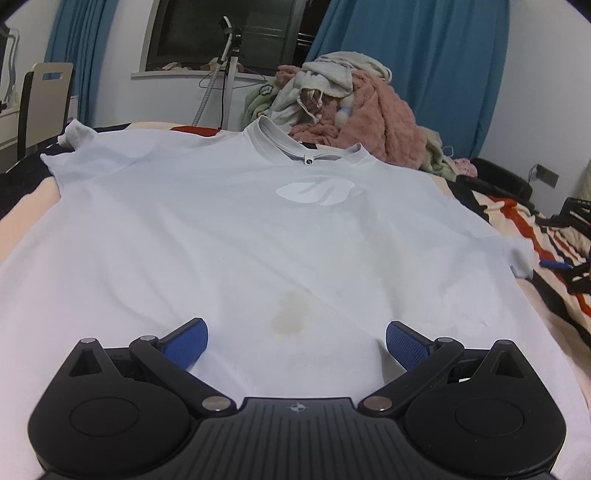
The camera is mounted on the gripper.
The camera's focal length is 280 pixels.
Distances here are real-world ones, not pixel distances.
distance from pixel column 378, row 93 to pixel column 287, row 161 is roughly 0.81 metres
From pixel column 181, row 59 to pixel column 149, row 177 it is 1.57 metres.
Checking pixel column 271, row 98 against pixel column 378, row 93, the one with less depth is pixel column 378, row 93.
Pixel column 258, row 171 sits 0.37 metres from the camera.
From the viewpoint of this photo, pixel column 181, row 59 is 1.24 metres away.
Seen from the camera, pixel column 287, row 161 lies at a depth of 0.43 metres.
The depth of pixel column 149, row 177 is 0.27 metres.
